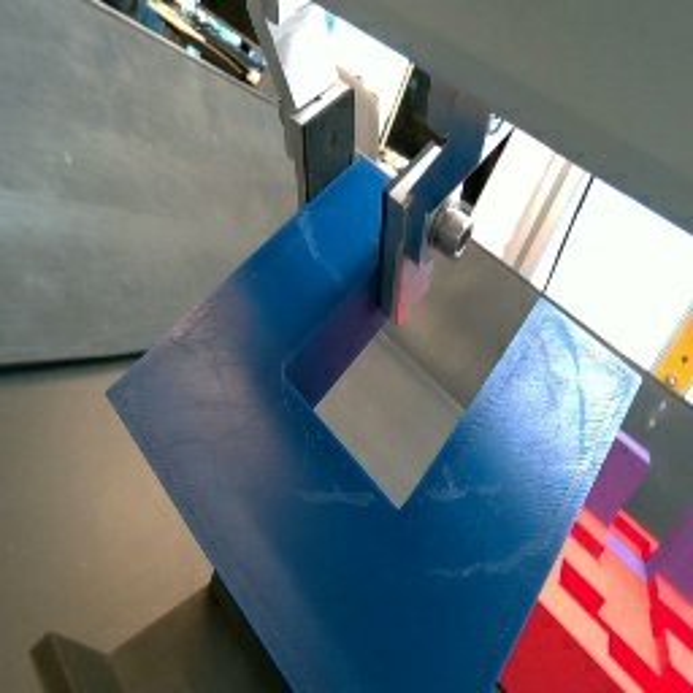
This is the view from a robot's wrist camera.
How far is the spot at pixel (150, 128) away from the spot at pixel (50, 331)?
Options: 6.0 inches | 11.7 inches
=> 6.0 inches
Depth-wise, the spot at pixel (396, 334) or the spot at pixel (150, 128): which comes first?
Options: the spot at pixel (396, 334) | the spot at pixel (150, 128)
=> the spot at pixel (150, 128)
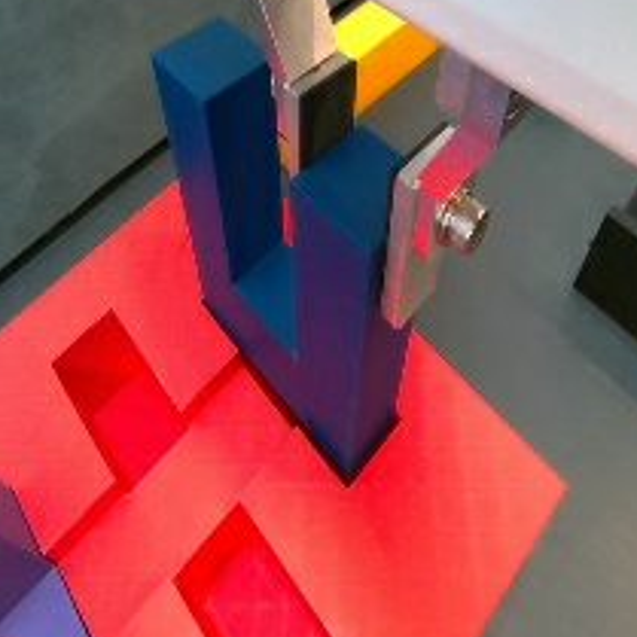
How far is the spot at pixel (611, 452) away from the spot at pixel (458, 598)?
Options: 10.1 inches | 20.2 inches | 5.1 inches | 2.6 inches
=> 5.1 inches
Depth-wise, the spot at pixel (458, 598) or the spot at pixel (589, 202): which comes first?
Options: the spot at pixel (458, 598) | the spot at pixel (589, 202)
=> the spot at pixel (458, 598)
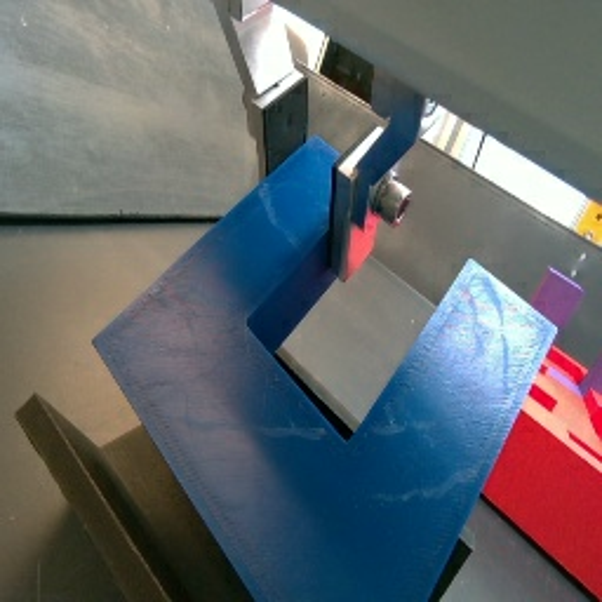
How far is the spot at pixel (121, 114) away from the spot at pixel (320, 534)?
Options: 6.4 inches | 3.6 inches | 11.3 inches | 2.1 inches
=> 11.3 inches
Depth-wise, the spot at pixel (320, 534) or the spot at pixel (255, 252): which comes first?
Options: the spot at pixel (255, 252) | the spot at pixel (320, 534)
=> the spot at pixel (320, 534)
